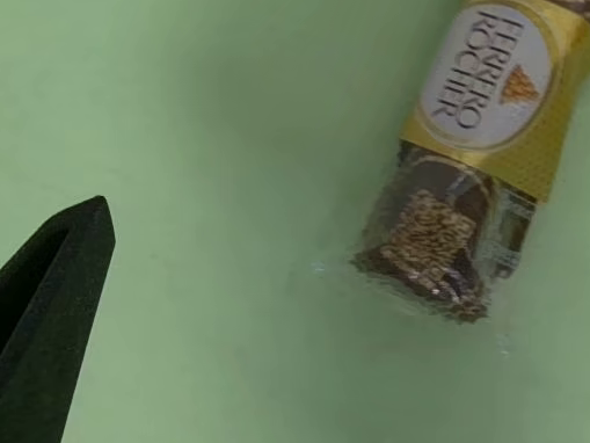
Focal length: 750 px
the gold label, width
3.5 cm.
